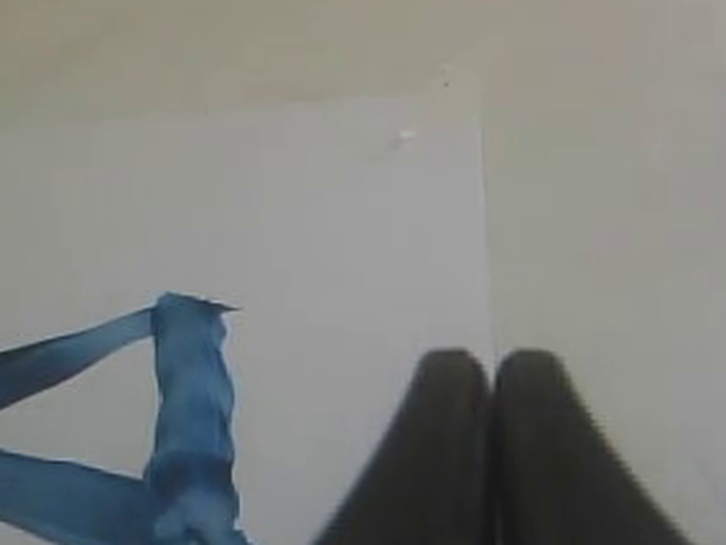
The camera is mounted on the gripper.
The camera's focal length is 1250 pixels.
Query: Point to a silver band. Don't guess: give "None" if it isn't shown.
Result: None
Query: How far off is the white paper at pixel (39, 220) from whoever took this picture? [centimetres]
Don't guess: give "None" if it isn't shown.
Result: 40.6
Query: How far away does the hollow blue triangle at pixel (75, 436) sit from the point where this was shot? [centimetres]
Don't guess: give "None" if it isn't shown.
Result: 34.0
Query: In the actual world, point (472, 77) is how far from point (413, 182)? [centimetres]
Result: 5.9
